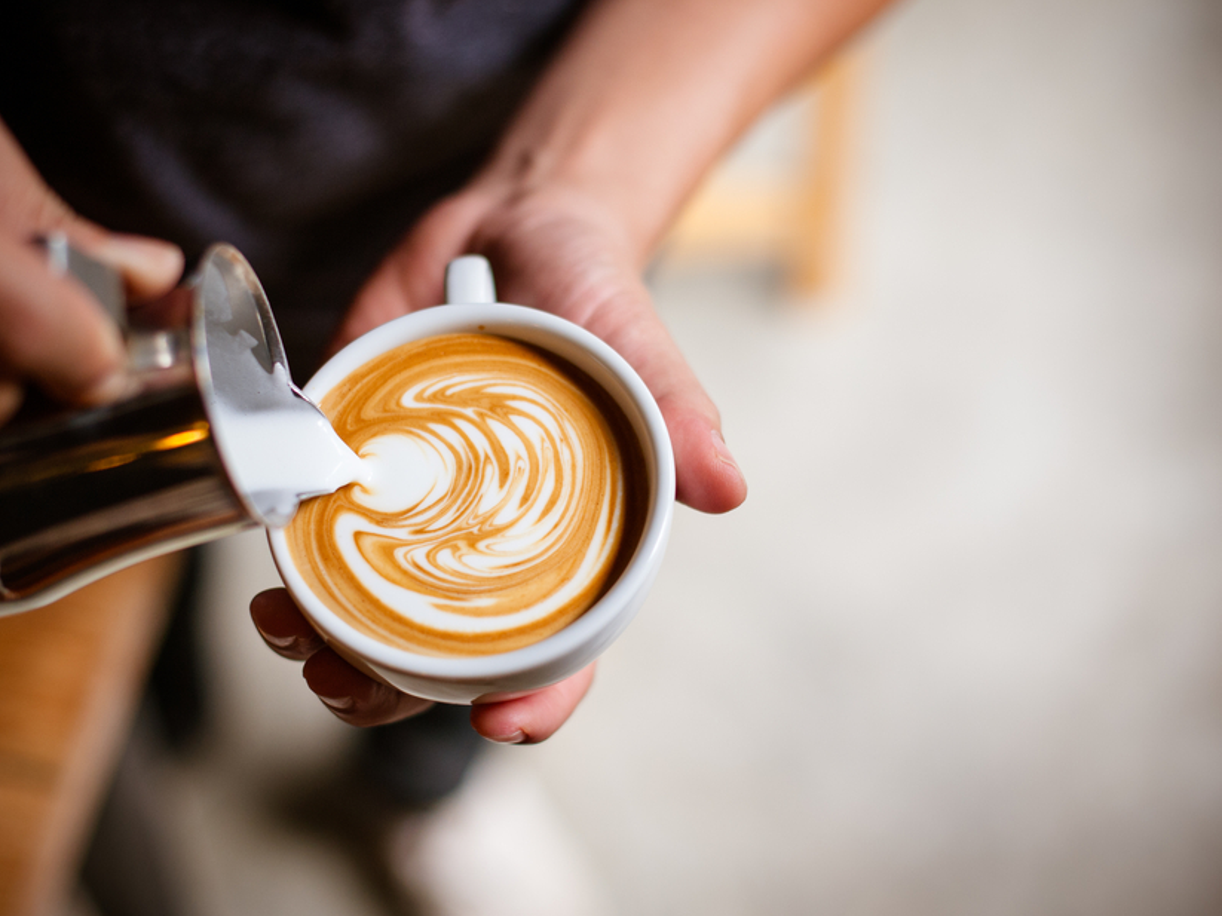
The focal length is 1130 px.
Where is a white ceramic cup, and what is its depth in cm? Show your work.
Position in the image: (608, 607)
Endpoints: (478, 701), (527, 309)
Size in the image = sqrt((527 - 478)^2 + (701 - 309)^2) = 395 px
Real size ≈ 9.5 cm
Depth = focal length * real size / size in the image = 1130 * 9.5 / 395 = 27.2 cm
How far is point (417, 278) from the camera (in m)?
0.348
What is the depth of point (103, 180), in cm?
35.4
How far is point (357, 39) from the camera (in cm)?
32.6
